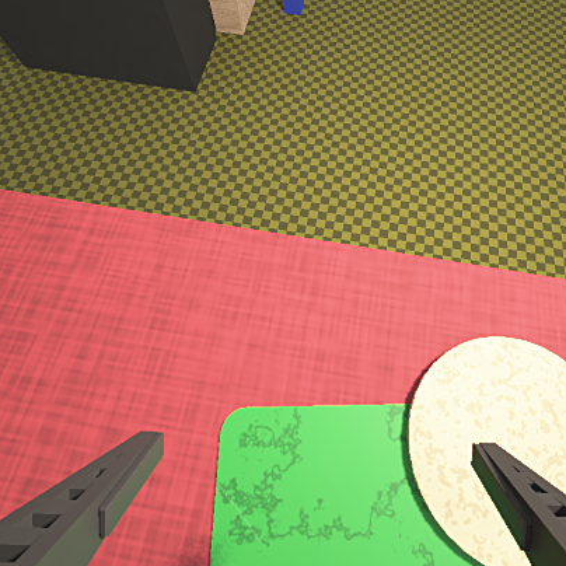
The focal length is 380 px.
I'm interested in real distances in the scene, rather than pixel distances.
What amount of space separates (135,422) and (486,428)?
0.168 m

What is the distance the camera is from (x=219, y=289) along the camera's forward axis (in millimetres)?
217

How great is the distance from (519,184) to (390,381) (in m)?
1.160

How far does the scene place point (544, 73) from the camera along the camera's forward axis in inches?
47.78

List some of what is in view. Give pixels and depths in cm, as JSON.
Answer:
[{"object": "coaster", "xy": [526, 422], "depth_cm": 17.8}]

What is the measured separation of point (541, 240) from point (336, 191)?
23.75 inches

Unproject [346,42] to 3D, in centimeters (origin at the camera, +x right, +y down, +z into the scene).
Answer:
(22.8, -87.2, 131.2)

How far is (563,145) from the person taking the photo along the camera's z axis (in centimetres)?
111.4

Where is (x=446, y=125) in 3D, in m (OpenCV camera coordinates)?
(0.530, -0.514, 1.167)

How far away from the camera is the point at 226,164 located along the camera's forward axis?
1169mm

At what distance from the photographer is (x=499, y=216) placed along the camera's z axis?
1.050 m

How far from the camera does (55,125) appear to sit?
125.7 cm

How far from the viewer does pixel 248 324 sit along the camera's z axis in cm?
20.9

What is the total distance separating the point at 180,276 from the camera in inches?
8.69

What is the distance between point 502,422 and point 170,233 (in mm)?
202
